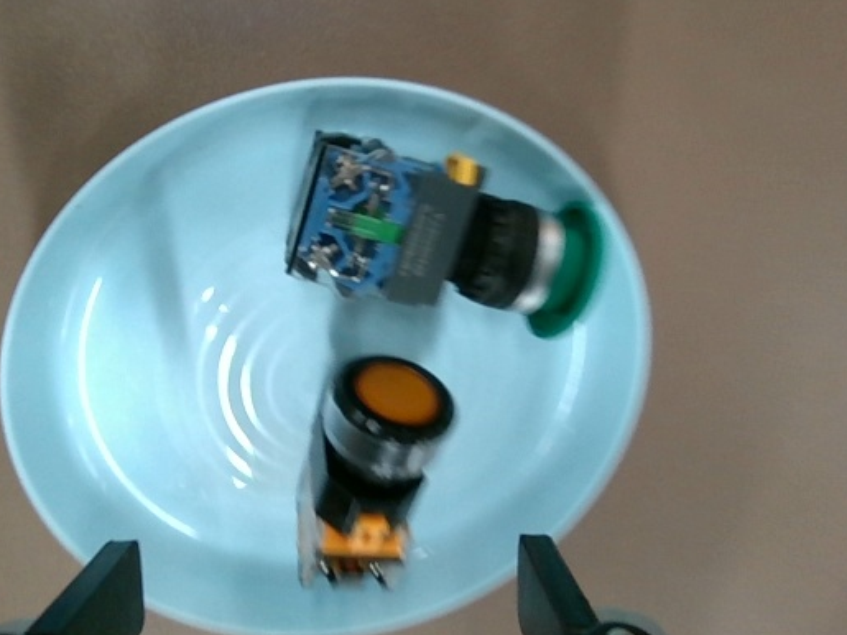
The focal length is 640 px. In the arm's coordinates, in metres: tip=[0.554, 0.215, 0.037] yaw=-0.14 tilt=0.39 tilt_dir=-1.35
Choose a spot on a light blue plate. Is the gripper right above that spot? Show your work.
Light blue plate: pixel (165, 361)
Spot straight below the gripper: (328, 504)
Gap right in the picture ≈ -0.044 m
Gap up in the picture ≈ 0.033 m
Picture right, in the arm's axes = (cos(yaw), sin(yaw)) = (cos(-0.14), sin(-0.14)) = (0.990, -0.140)
Picture up, in the arm's axes = (-sin(yaw), cos(yaw)) = (0.140, 0.990)
Move = gap right * picture right + gap up * picture up = -0.044 * (0.990, -0.140) + 0.033 * (0.140, 0.990) = (-0.039, 0.039) m
New position = tip + move = (0.554, 0.215) + (-0.039, 0.039) = (0.515, 0.254) m
Length of the move = sqrt((-0.039)^2 + 0.039^2) = 0.055 m
Lined up (within 0.02 m)? 0.055 >= 0.02, so no
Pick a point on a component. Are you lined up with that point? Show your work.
Component: pixel (385, 417)
Spot straight below the gripper: (328, 504)
Gap right in the picture ≈ 0.016 m
Gap up in the picture ≈ 0.029 m
Picture right, in the arm's axes = (cos(yaw), sin(yaw)) = (cos(-0.14), sin(-0.14)) = (0.990, -0.140)
Picture up, in the arm's axes = (-sin(yaw), cos(yaw)) = (0.140, 0.990)
Move = gap right * picture right + gap up * picture up = 0.016 * (0.990, -0.140) + 0.029 * (0.140, 0.990) = (0.020, 0.026) m
New position = tip + move = (0.554, 0.215) + (0.020, 0.026) = (0.574, 0.241) m
Length of the move = sqrt(0.020^2 + 0.026^2) = 0.033 m
Lined up (within 0.02 m)? 0.033 >= 0.02, so no
